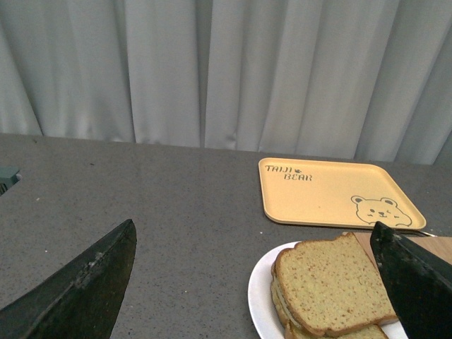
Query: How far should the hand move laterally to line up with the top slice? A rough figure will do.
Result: 11 centimeters right.
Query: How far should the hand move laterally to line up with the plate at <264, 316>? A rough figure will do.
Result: 4 centimeters right.
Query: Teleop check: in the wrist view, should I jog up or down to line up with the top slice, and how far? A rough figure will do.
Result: 21 centimeters down.
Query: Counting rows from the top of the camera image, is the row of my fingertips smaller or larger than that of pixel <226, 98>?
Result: Larger.
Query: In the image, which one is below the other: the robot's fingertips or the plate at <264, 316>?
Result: The plate at <264, 316>.
